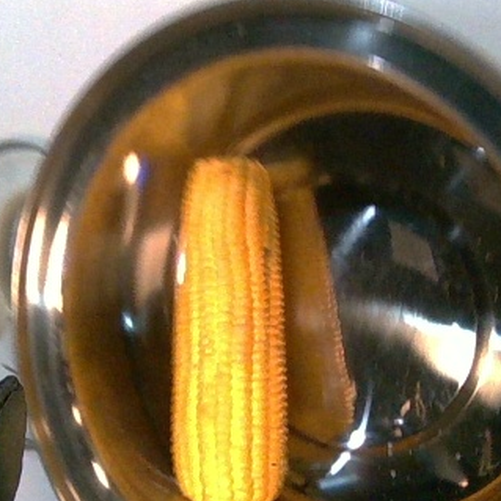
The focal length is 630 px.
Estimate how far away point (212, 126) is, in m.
0.272
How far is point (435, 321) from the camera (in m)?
0.288
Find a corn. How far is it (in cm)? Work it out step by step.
Location: (228, 396)
Opposite edges: (175, 333), (283, 333)
Size in pixels = 283 - 175 = 108 px
True size ≈ 4.8 cm
Depth = focal length · true size / size in pixels = 630 · 4.8 / 108 = 28.0 cm
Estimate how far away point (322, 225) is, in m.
0.312
